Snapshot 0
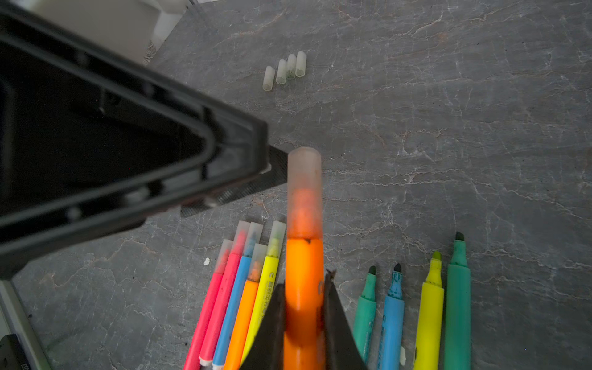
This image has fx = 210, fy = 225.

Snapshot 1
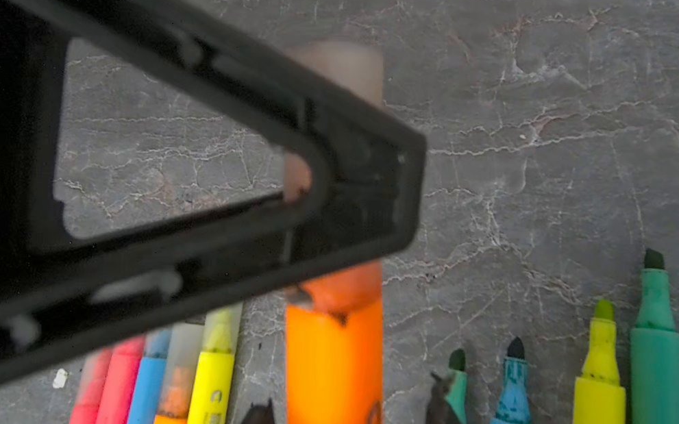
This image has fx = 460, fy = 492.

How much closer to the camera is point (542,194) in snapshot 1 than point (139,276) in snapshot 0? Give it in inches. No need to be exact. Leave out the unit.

4

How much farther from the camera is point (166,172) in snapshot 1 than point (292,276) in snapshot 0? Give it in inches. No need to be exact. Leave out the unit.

7

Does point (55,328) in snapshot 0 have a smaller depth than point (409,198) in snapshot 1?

nope

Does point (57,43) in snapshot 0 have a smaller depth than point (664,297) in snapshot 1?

yep

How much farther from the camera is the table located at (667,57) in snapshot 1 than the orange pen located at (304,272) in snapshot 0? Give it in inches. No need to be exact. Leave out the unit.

4

